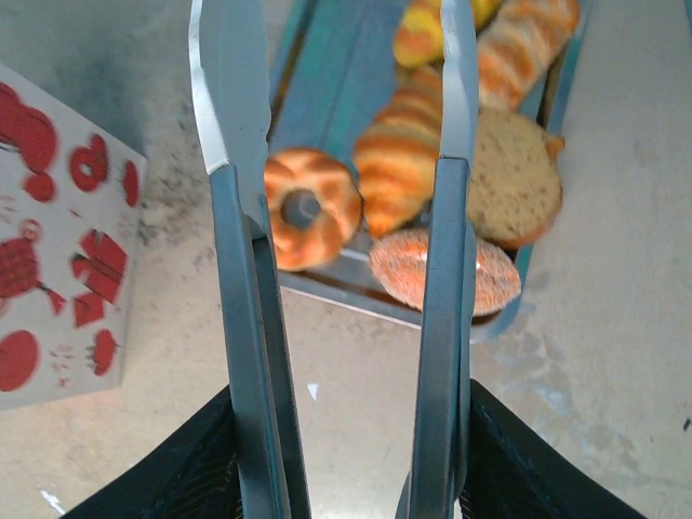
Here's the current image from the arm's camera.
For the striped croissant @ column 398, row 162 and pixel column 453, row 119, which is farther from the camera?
striped croissant @ column 398, row 162
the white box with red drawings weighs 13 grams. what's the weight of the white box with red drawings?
13 grams
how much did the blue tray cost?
i can't tell the tray's price from the photo.
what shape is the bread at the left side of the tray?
a ring with a hole
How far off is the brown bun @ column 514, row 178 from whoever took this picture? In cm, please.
32.8
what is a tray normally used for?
holding or carrying things
